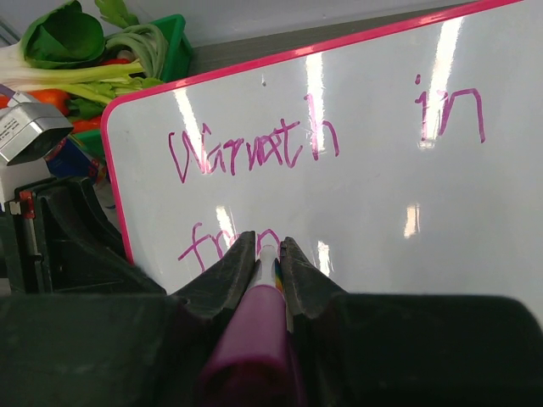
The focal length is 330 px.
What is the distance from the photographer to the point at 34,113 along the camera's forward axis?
224mm

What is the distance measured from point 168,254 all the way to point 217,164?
0.09 m

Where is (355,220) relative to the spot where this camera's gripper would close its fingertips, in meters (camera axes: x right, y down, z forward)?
(0.058, -0.007, 0.073)

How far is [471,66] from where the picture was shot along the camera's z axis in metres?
0.19

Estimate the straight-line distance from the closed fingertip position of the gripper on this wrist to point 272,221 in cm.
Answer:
9.1

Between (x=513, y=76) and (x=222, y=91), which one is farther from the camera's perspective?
(x=222, y=91)

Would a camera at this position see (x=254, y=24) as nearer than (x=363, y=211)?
No

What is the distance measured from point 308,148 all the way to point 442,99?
0.09 m

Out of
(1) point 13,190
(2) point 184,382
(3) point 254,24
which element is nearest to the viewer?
(2) point 184,382

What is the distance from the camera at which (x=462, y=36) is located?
193mm

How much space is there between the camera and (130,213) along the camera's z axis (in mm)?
274

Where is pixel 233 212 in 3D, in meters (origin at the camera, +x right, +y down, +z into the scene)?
(-0.029, 0.007, 0.248)

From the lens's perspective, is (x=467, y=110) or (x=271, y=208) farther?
(x=271, y=208)

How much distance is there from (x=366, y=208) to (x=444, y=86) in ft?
0.28

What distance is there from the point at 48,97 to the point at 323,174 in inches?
19.06

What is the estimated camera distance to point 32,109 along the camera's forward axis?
0.738 feet

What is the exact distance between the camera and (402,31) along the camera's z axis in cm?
20.1

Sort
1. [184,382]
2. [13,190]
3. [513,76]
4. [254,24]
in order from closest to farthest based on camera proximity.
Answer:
[184,382] → [513,76] → [13,190] → [254,24]

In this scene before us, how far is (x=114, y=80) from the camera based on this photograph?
1.616 ft

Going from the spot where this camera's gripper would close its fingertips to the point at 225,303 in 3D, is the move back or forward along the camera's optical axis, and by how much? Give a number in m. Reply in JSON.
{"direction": "back", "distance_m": 0.075}

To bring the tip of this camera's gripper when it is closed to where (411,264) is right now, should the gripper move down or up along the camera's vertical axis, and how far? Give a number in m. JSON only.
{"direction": "down", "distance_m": 0.022}

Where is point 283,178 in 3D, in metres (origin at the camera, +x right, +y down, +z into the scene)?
(0.008, -0.017, 0.234)

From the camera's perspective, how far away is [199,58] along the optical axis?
582mm

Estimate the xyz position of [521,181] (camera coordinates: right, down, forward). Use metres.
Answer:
(0.146, -0.012, 0.193)

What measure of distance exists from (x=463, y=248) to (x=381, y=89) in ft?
0.37

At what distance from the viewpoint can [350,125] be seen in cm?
21.7

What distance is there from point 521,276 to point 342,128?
0.461 feet
